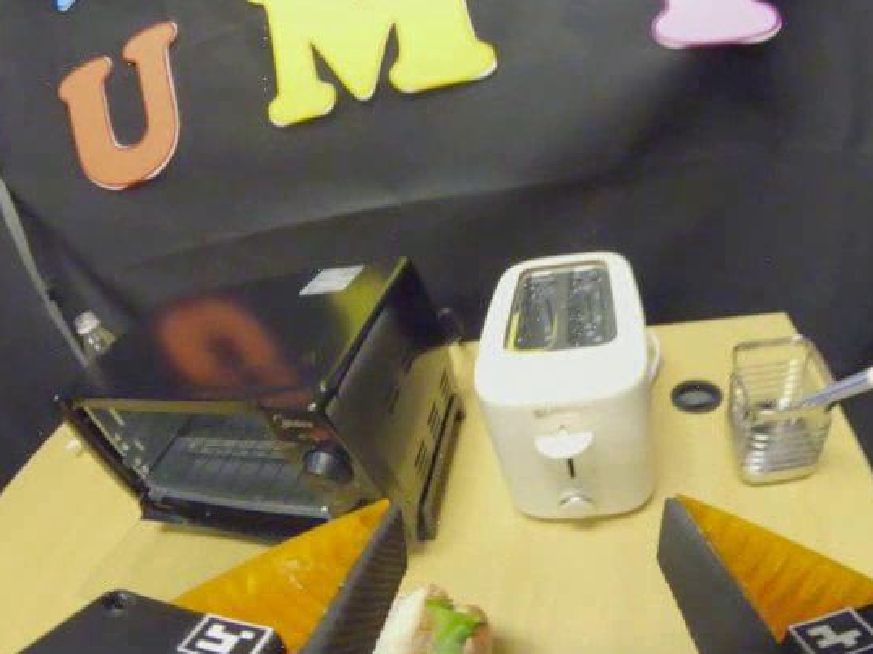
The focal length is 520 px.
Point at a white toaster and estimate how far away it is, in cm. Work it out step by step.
Position in the image: (565, 354)
Opposite edges: (474, 385), (651, 385)
Span in the image = 651 - 474 = 177 px
True span ~ 11.9 cm
Distance = focal length * true span / span in the image = 520 * 11.9 / 177 = 35.0 cm
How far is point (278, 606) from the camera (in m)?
0.083
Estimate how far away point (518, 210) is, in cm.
72.3
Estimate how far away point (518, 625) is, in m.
0.313
